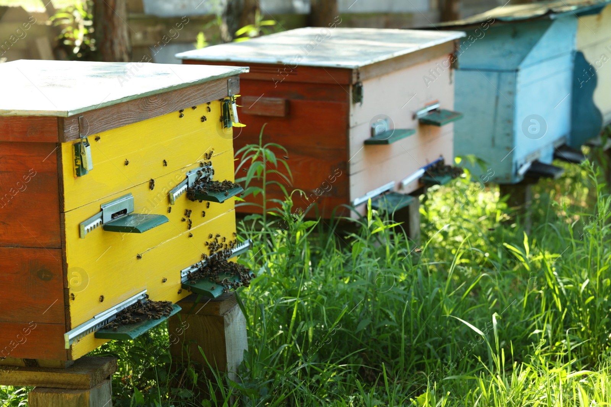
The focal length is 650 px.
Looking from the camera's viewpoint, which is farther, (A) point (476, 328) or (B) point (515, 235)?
(B) point (515, 235)

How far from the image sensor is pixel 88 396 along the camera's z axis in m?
1.96

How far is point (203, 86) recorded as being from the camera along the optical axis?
2311 millimetres

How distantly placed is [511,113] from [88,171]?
3.53 meters

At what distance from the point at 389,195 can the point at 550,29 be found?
2.20 meters

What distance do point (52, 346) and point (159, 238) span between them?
49cm

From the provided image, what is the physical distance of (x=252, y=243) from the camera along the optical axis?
9.00ft

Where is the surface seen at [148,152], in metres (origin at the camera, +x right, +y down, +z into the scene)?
(-0.51, -0.17, 2.08)

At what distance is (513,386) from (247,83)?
2004 millimetres

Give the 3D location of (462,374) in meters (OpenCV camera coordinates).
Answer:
(0.65, 0.71, 2.68)

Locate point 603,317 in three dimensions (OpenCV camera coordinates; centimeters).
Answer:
(140, 54, 303)

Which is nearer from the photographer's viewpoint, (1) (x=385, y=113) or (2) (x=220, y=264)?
(2) (x=220, y=264)

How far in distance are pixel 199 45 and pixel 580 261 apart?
333 centimetres

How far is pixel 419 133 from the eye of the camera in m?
4.02

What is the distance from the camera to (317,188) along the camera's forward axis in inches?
135

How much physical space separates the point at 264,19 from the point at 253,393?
6.52 m

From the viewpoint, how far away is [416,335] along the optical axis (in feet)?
9.84

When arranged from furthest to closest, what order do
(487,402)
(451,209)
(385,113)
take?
(451,209) → (385,113) → (487,402)

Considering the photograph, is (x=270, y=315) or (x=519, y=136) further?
(x=519, y=136)

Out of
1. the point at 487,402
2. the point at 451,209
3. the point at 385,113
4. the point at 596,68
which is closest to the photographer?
the point at 487,402

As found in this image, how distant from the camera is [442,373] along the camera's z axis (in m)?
2.76

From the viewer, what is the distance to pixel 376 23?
9.95 m

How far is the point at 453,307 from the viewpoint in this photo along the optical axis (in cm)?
303
